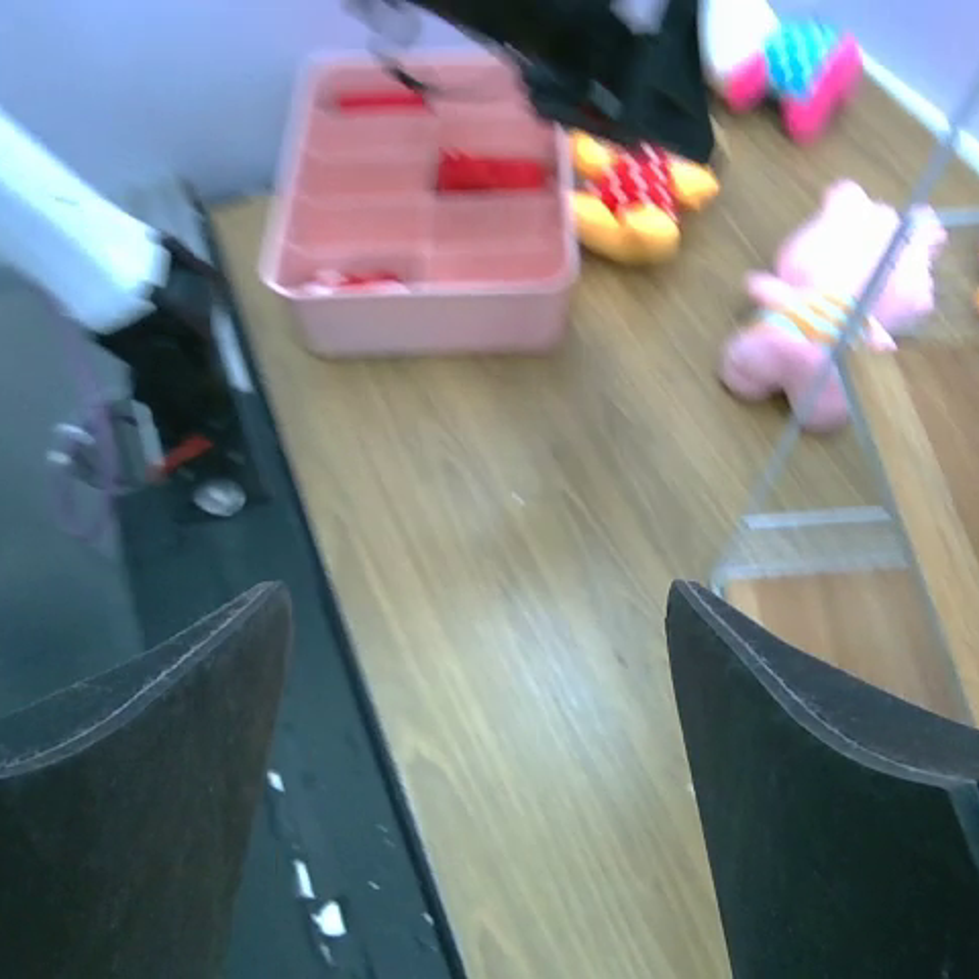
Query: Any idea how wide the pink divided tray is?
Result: 239 millimetres
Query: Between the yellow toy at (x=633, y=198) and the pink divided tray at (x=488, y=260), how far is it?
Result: 137 millimetres
